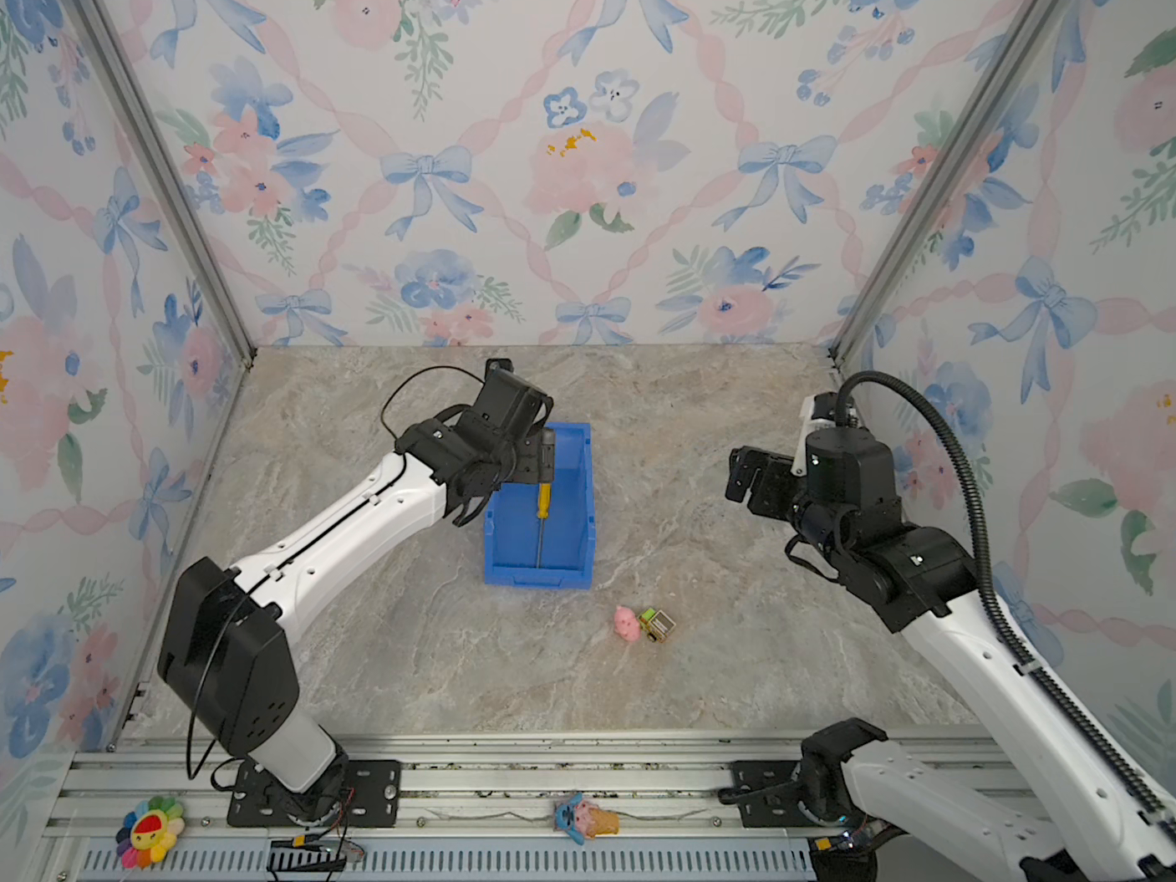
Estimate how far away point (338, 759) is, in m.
0.664
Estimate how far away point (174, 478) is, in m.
1.022
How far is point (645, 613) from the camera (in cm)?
87.4
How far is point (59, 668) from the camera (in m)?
0.751
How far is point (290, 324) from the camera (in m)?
1.221
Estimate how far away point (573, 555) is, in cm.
93.8
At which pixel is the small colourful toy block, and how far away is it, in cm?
(656, 625), 85.2 cm
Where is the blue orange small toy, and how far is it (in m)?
(584, 818), 0.713 m
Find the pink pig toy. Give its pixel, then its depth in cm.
(625, 622), 86.1 cm
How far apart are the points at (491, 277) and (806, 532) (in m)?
0.723
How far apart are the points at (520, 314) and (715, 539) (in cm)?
54.3
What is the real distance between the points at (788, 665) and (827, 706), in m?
0.063
